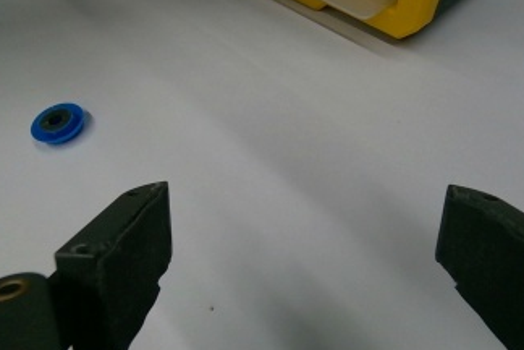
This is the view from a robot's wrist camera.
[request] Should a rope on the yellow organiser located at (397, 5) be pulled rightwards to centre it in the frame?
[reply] no
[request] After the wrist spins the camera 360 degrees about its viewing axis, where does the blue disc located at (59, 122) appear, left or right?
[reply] left
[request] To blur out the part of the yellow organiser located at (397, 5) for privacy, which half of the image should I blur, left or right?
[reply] right
